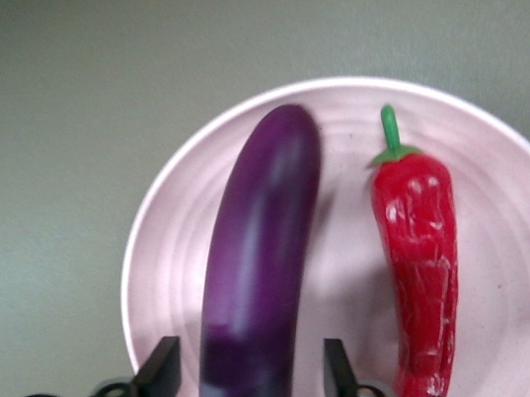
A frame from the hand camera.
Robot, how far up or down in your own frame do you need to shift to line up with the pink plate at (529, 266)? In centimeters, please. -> 4.0 centimeters up.
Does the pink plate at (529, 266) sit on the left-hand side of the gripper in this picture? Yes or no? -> No.
